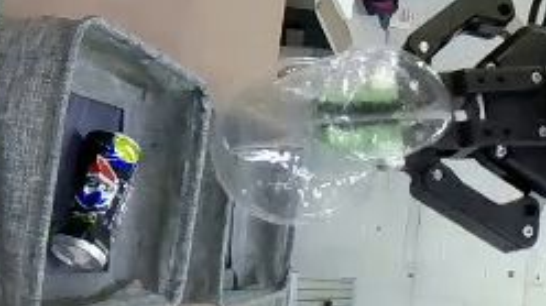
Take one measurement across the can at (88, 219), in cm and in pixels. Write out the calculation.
Physical span ≈ 12.2 cm
Edges: (74, 269), (114, 132)
Span in pixels = √((114 − 74)² + (269 − 132)²) = 143 px
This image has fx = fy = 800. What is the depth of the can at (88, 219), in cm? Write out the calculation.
Distance from the camera = focal length × physical span / span in pixels = 800 × 12.2 / 143 = 68.3 cm
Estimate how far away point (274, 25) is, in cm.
119.1
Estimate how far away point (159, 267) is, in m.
0.76
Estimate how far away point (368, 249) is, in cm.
367.0
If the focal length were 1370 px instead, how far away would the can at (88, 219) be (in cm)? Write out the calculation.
Distance from the camera = focal length × physical span / span in pixels = 1370 × 12.2 / 143 = 116.9 cm
